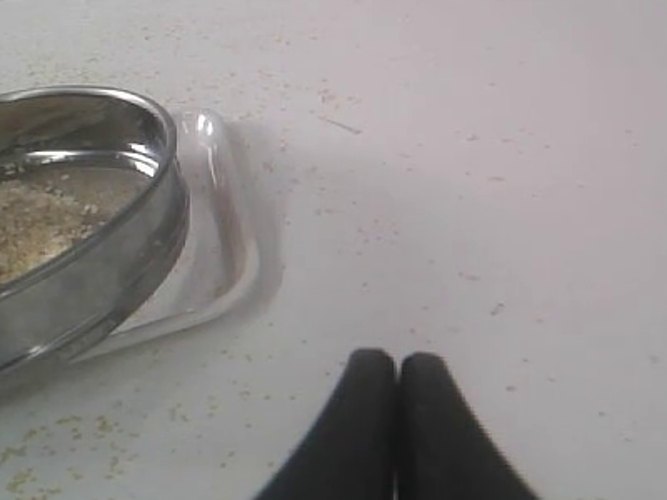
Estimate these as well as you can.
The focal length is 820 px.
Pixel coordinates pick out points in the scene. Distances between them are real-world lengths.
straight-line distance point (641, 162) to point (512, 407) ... 17 cm
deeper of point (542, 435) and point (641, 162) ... Point (641, 162)
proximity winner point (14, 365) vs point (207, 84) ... Point (14, 365)
